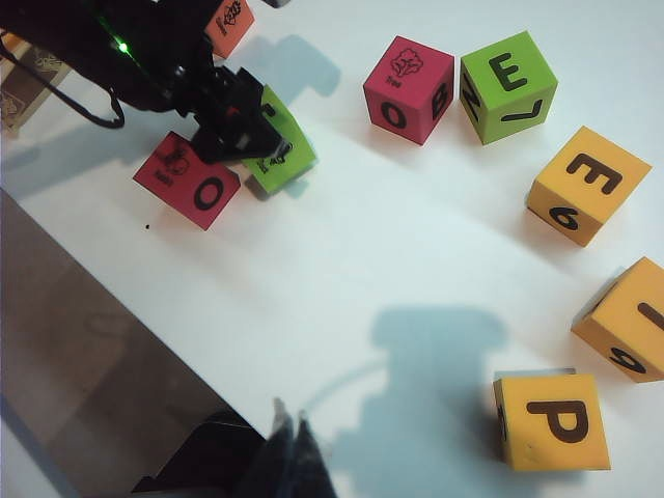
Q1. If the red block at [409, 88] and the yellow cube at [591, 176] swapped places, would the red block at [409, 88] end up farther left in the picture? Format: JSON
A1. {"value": "no"}

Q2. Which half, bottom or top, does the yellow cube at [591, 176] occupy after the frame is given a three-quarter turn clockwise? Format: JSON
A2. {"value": "top"}

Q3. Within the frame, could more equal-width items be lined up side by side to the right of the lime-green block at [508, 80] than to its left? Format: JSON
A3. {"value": "no"}

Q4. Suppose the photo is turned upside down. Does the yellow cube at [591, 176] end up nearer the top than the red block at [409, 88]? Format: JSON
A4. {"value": "yes"}

